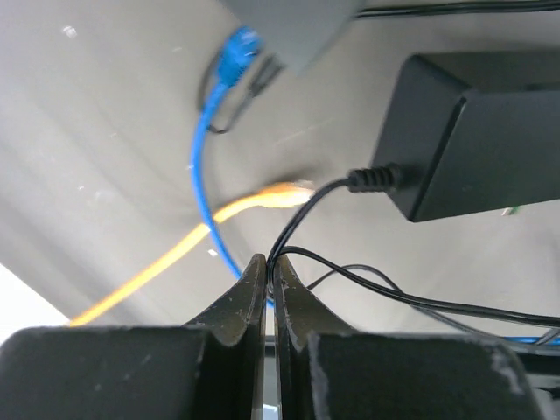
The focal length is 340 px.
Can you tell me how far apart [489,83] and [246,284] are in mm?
98

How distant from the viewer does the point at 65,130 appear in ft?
0.904

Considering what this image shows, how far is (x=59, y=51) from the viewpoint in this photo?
0.222 meters

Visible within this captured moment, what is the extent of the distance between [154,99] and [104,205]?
15.7cm

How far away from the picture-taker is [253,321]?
0.256 feet

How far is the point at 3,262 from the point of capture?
0.625 meters

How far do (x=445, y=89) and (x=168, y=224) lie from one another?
0.822 ft

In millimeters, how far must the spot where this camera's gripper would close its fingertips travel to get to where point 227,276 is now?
179

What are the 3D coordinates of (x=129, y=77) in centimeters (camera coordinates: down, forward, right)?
(-8.4, 21.2, -9.3)

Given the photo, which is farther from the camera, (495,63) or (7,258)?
(7,258)

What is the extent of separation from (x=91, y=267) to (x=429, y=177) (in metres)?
0.451

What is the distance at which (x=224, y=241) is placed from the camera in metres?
0.283

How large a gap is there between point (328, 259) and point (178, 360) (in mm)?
218

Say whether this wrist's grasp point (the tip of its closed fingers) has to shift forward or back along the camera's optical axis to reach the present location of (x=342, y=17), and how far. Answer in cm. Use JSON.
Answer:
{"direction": "back", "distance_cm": 3.0}

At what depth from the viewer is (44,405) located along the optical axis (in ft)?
0.095

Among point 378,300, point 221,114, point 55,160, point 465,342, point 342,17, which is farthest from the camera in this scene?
point 55,160

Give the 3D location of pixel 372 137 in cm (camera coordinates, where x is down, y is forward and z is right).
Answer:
(-3.8, 17.2, 4.6)

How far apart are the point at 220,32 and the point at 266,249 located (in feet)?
0.508

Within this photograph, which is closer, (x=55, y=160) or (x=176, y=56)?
(x=176, y=56)

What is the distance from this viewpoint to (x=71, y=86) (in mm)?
239

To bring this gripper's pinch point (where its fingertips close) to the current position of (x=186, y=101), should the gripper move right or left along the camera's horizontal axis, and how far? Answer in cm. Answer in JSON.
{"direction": "left", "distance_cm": 5.2}

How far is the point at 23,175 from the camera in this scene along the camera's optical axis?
358mm

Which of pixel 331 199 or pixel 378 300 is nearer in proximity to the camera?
pixel 331 199

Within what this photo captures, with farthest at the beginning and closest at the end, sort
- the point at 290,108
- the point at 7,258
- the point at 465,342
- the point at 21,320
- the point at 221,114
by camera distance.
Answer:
the point at 21,320 → the point at 7,258 → the point at 221,114 → the point at 290,108 → the point at 465,342

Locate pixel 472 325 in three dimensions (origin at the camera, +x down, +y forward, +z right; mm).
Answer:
(85, 257, 145)

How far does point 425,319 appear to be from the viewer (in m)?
0.257

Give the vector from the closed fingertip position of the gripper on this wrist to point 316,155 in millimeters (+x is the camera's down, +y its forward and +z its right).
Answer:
(-53, 44, 24)
